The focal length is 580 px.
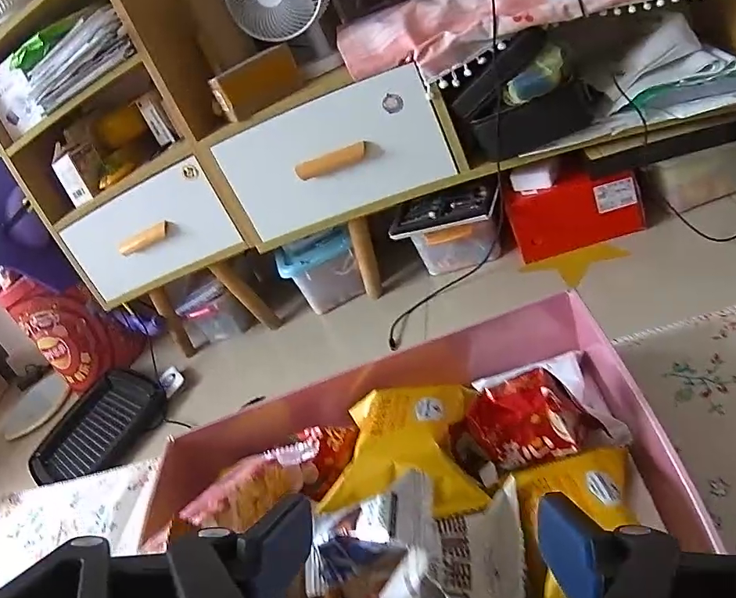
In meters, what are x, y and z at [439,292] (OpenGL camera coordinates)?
(0.122, 0.011, -1.002)

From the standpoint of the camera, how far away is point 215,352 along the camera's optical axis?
1.170 m

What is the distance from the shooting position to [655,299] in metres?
0.760

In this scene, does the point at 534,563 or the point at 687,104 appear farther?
the point at 687,104

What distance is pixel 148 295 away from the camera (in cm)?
116.5

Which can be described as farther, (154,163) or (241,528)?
(154,163)

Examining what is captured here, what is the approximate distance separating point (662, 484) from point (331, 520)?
126 millimetres

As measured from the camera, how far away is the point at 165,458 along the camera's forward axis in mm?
310

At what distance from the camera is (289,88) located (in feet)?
2.881

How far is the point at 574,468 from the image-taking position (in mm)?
200

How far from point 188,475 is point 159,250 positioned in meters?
0.787

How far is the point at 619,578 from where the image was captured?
69 mm

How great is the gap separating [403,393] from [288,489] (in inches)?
2.77

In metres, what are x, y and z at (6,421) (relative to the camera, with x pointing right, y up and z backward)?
(-1.080, -0.323, -1.458)

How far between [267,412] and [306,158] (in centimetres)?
65.1

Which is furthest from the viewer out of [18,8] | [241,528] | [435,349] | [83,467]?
[83,467]

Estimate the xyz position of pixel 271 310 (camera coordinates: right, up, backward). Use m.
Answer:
(-0.190, -0.021, -1.142)

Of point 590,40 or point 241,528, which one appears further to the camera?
point 590,40

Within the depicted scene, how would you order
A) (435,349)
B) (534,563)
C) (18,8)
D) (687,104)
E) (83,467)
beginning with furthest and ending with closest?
(83,467) > (18,8) > (687,104) > (435,349) > (534,563)

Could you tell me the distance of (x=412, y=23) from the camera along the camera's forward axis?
797 mm

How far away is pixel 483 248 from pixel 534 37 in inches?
14.93

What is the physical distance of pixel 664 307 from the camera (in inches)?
29.06

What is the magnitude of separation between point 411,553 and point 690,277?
2.475ft
